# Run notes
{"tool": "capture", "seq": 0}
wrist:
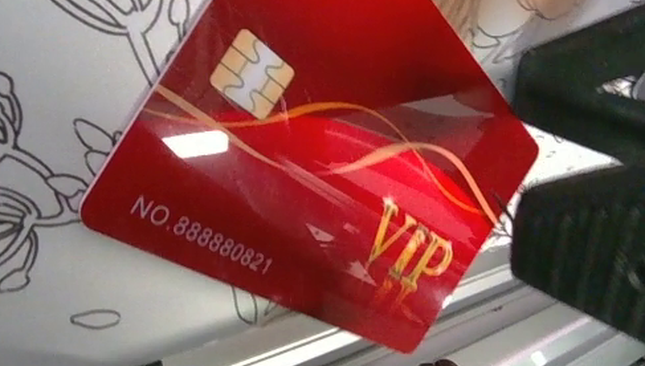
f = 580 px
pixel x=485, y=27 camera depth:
0.102 m
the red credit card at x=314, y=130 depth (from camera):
0.086 m
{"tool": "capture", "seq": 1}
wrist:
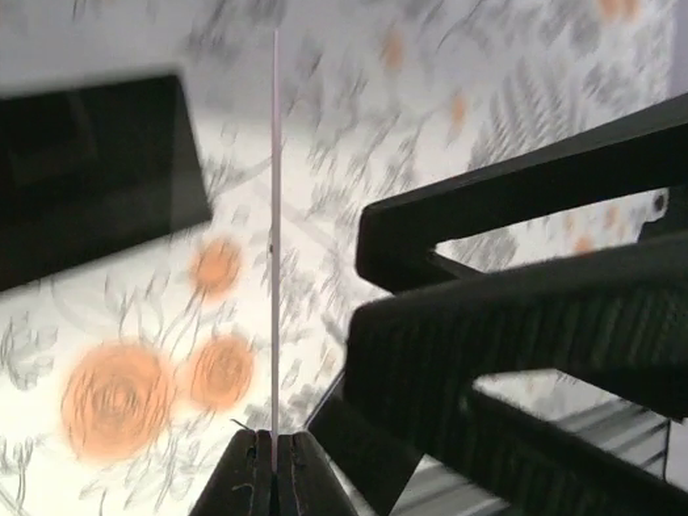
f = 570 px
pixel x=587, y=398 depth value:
0.465 m
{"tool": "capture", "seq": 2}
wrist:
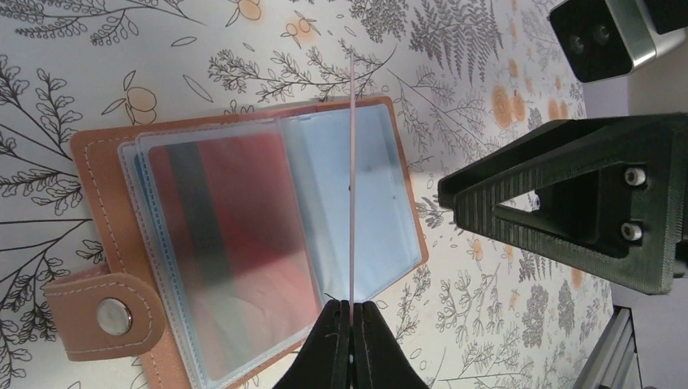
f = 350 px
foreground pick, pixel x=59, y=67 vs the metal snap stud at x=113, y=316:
the metal snap stud at x=113, y=316
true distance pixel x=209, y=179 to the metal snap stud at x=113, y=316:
0.058 m
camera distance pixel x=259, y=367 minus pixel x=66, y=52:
0.029 m
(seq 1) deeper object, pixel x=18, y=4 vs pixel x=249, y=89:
pixel x=249, y=89
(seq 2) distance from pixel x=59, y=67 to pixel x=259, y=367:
0.127 m
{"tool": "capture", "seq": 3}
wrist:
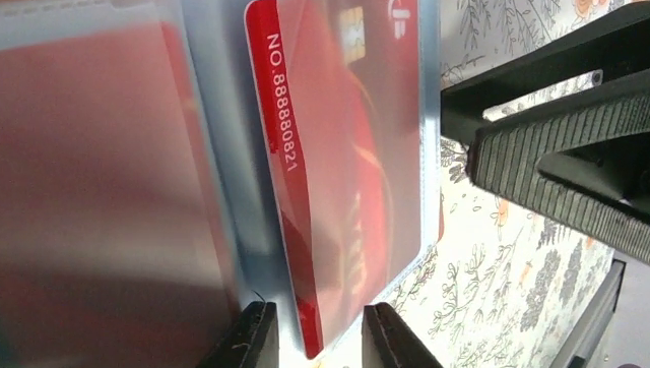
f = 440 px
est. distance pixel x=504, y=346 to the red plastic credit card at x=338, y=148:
0.239 m
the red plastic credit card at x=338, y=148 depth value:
0.097 m
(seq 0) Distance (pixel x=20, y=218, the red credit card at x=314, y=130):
0.042 m
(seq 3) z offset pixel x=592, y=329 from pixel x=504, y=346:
0.243 m
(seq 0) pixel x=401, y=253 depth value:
0.112 m
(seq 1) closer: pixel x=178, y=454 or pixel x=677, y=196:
pixel x=677, y=196
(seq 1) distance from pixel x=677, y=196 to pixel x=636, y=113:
0.017 m
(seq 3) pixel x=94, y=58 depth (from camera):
0.060 m
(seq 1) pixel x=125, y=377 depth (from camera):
0.177 m
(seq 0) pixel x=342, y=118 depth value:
0.089 m
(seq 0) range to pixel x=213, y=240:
0.082 m
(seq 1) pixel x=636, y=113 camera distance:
0.112 m
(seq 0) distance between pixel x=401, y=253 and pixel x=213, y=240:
0.043 m
